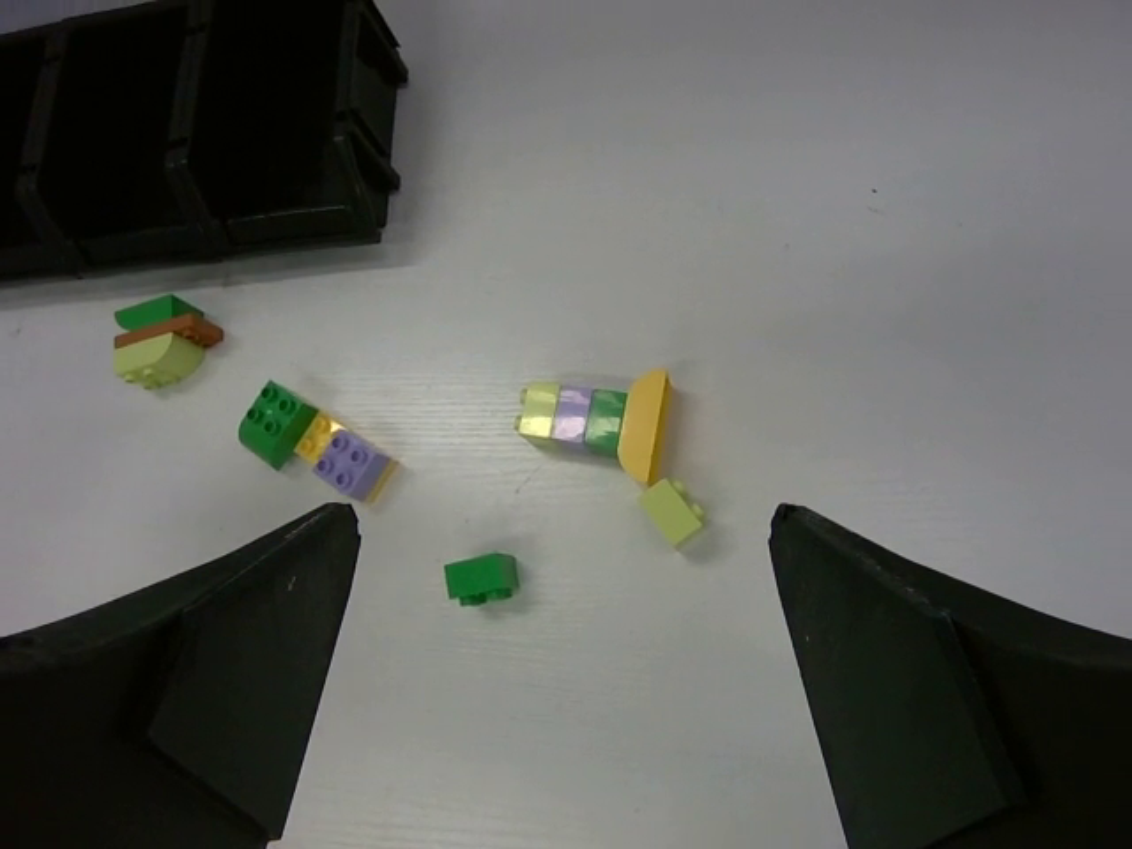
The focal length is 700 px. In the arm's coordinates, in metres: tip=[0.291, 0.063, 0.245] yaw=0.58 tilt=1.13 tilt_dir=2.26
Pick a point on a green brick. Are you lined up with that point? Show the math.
Green brick: pixel (280, 416)
Spot straight below the gripper: (669, 572)
Error right in the picture ≈ -0.232 m
Error up in the picture ≈ 0.096 m
Picture right, in the arm's axes = (cos(yaw), sin(yaw)) = (cos(0.58), sin(0.58)) = (0.836, 0.548)
Picture up, in the arm's axes = (-sin(yaw), cos(yaw)) = (-0.548, 0.836)
Move = error right · picture right + error up · picture up = -0.232 · (0.836, 0.548) + 0.096 · (-0.548, 0.836) = (-0.247, -0.047) m
Target = tip + move = (0.291, 0.063) + (-0.247, -0.047) = (0.044, 0.016) m
Length of the move = √((-0.247)² + (-0.047)²) = 0.251 m
Lined up (within 0.02 m)? 0.251 ≥ 0.02, so no
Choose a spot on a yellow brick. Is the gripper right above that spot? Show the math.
Yellow brick: pixel (674, 513)
Spot straight below the gripper: (669, 572)
Error right in the picture ≈ 0.007 m
Error up in the picture ≈ 0.028 m
Picture right, in the arm's axes = (cos(yaw), sin(yaw)) = (cos(0.58), sin(0.58)) = (0.836, 0.548)
Picture up, in the arm's axes = (-sin(yaw), cos(yaw)) = (-0.548, 0.836)
Move = error right · picture right + error up · picture up = 0.007 · (0.836, 0.548) + 0.028 · (-0.548, 0.836) = (-0.009, 0.027) m
Target = tip + move = (0.291, 0.063) + (-0.009, 0.027) = (0.282, 0.090) m
Length of the move = √((-0.009)² + 0.027²) = 0.028 m
Lined up (within 0.02 m)? 0.028 ≥ 0.02, so no
